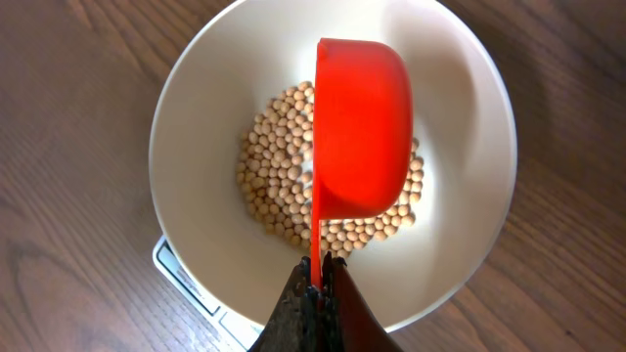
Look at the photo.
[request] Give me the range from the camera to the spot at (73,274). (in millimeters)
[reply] about 291 mm
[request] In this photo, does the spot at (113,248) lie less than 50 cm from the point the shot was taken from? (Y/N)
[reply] Y
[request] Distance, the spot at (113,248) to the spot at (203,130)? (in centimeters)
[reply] about 17.8 cm
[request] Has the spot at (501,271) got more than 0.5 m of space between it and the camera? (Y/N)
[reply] N
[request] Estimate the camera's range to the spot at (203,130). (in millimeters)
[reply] about 184 mm
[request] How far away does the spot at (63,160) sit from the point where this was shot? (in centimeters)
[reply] about 30.2 cm
